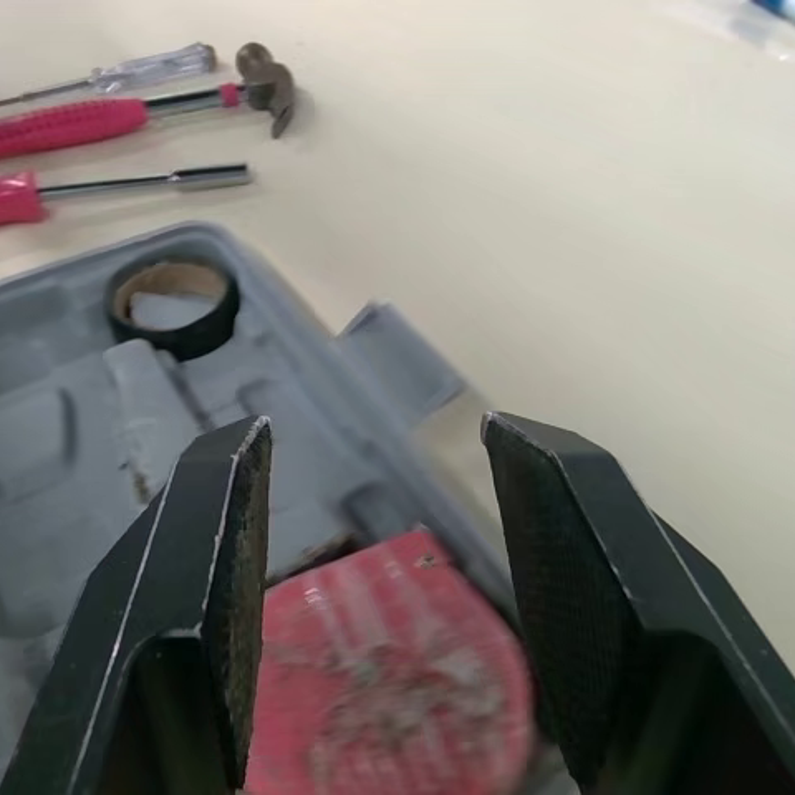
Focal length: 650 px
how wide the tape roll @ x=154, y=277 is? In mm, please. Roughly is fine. about 44 mm
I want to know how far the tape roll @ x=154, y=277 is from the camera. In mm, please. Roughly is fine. about 231 mm
